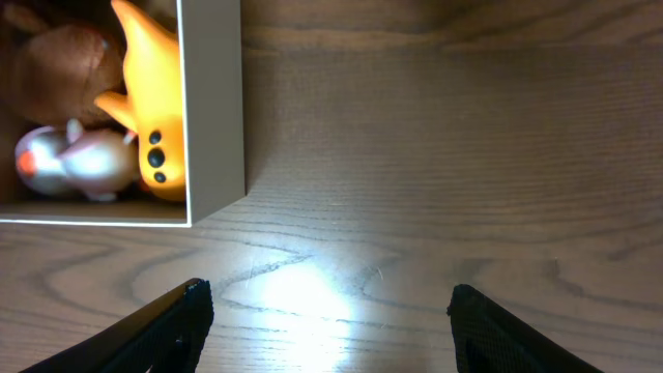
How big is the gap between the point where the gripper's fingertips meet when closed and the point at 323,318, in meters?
0.246

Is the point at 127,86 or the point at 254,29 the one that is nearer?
the point at 127,86

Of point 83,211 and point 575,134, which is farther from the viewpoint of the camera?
point 575,134

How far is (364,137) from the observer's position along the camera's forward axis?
0.296m

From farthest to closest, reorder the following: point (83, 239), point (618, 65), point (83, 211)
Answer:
1. point (83, 239)
2. point (618, 65)
3. point (83, 211)

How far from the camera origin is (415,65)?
283 millimetres

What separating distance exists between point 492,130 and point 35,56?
349mm

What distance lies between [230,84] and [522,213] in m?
0.271

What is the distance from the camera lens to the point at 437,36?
0.278m

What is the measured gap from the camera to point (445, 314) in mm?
310

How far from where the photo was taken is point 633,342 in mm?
297

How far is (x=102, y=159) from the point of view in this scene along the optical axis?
253 mm

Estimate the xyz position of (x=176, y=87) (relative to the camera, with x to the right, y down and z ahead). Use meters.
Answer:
(-0.110, -0.070, 0.241)

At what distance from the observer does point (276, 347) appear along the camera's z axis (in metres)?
0.332

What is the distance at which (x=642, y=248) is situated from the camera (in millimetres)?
286

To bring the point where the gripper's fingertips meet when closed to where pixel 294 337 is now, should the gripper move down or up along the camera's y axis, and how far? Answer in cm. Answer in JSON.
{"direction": "down", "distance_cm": 11.4}

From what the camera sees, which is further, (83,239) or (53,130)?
(83,239)

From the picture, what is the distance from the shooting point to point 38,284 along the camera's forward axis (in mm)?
348

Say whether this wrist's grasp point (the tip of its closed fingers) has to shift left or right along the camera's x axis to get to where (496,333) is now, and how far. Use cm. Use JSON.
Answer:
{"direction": "right", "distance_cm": 3.6}

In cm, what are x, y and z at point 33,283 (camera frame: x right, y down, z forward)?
(-30.9, 10.3, 34.9)

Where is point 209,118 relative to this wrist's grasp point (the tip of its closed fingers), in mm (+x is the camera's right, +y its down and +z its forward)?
(-83, -81, 139)

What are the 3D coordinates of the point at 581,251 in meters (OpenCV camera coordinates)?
(0.222, 0.058, 0.291)

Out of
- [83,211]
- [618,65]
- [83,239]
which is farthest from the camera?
[83,239]

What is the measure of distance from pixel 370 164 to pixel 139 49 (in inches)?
7.78

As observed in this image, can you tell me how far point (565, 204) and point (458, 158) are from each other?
0.328 feet

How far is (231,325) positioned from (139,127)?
206 millimetres

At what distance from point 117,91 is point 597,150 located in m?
0.390
